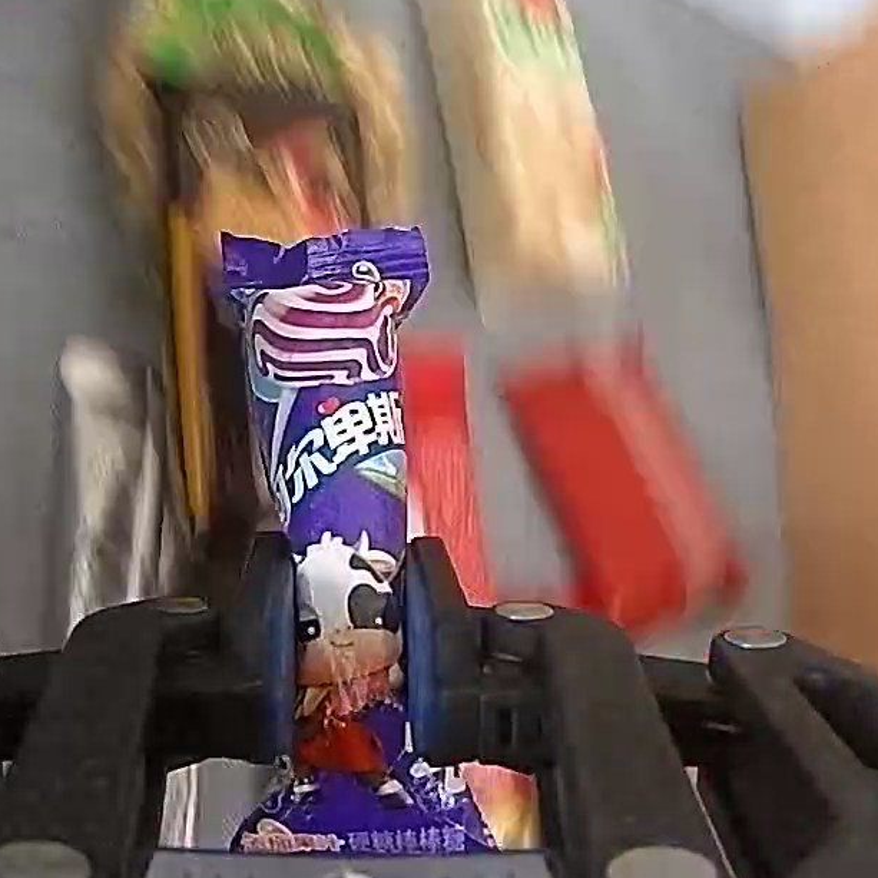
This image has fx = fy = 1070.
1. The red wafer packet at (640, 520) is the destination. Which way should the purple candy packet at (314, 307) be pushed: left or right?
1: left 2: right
2
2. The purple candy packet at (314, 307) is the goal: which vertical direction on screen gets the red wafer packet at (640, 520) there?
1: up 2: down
1
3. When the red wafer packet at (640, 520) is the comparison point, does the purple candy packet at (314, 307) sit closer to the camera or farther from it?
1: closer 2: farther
1
